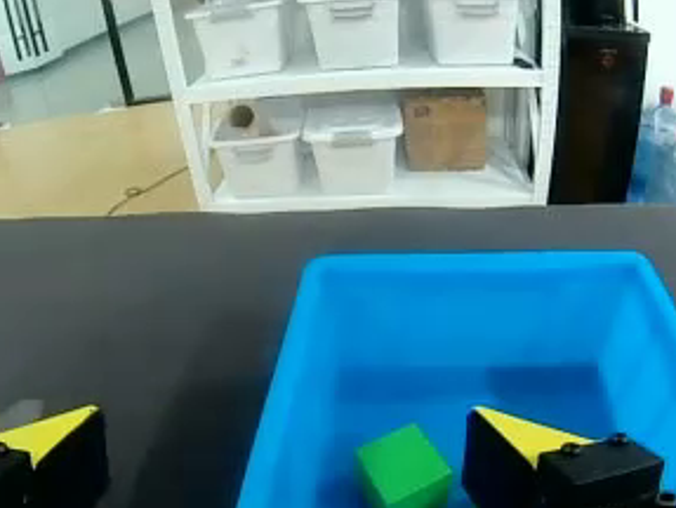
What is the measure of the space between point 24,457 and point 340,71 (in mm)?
1371

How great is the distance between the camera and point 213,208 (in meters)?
1.632

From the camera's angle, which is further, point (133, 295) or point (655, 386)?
point (133, 295)

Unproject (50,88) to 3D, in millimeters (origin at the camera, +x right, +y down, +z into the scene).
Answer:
(-2123, -1239, 3116)

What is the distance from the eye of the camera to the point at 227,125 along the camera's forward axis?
1432mm

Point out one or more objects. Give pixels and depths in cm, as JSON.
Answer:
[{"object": "green cubes", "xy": [403, 473], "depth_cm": 18.2}]

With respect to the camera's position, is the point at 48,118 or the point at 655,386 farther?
the point at 48,118

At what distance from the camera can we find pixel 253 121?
1.415m

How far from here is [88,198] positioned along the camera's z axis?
2.027 metres

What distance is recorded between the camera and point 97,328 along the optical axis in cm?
31.5

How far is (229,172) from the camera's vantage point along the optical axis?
1.556m

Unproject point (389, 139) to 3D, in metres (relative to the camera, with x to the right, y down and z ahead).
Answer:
(0.153, -0.333, 1.430)

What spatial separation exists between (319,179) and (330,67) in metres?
0.358

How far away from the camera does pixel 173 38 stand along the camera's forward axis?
131.6 cm

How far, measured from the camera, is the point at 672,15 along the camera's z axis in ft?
4.547

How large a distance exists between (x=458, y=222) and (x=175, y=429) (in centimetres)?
25.9

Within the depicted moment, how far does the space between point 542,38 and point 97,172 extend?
2056 millimetres

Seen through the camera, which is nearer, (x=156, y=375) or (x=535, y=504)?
(x=535, y=504)
